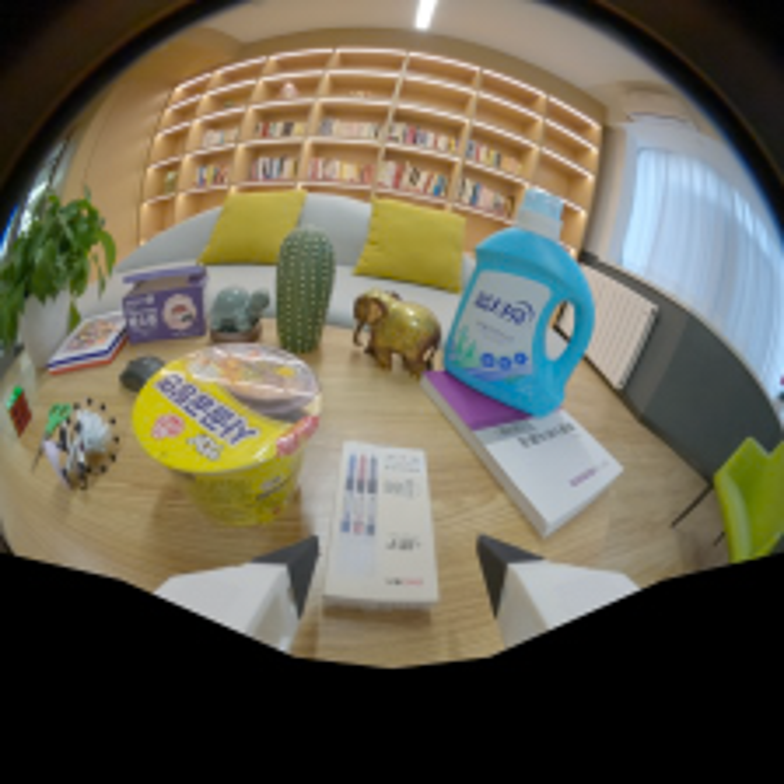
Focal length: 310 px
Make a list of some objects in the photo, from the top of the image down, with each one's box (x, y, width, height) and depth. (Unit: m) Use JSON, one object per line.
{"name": "blue detergent bottle", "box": [444, 189, 151, 227], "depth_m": 0.358}
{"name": "yellow pillow", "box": [200, 189, 104, 77], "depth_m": 1.005}
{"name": "yellow pillow", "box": [354, 200, 112, 90], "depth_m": 1.055}
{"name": "green cactus", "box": [276, 228, 60, 126], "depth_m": 0.360}
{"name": "purple box", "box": [122, 266, 84, 77], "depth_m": 0.375}
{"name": "green turtle figurine", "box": [210, 287, 60, 56], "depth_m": 0.408}
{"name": "golden elephant figurine", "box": [354, 290, 87, 88], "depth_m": 0.392}
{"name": "yellow instant noodle cup", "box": [133, 343, 189, 182], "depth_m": 0.171}
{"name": "black computer mouse", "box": [119, 357, 45, 35], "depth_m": 0.287}
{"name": "white book", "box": [420, 371, 203, 168], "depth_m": 0.300}
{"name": "white pen box", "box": [322, 441, 116, 168], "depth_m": 0.200}

